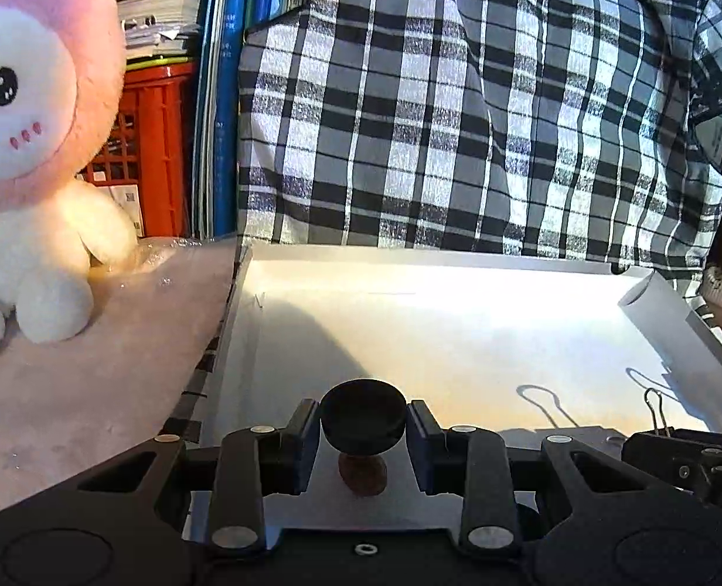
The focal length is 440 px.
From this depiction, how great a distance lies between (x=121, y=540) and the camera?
2.03 inches

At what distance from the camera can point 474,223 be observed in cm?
27.2

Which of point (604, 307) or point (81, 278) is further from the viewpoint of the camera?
point (604, 307)

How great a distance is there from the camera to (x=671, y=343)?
0.253 meters

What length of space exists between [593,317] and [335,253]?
188mm

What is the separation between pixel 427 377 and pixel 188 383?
0.121 metres

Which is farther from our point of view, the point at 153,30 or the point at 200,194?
the point at 200,194

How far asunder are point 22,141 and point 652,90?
424 mm

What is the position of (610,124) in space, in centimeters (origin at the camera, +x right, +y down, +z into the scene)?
(19.1, -13.1, 27.9)

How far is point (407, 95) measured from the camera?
25.2 centimetres

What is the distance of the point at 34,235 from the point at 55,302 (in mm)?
42

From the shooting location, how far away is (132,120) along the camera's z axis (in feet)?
0.867

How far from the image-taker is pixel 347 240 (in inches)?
10.59

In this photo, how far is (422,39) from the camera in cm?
24.2

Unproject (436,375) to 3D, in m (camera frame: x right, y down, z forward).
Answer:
(0.039, 0.043, 0.223)

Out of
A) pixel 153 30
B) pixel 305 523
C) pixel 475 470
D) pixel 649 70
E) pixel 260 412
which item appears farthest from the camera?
pixel 649 70

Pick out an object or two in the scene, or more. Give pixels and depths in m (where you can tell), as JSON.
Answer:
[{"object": "plaid cloth", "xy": [455, 111], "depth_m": 0.253}, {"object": "white tray", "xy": [426, 281], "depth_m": 0.269}, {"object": "round black cap", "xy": [363, 415]}]

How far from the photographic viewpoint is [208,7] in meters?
0.245
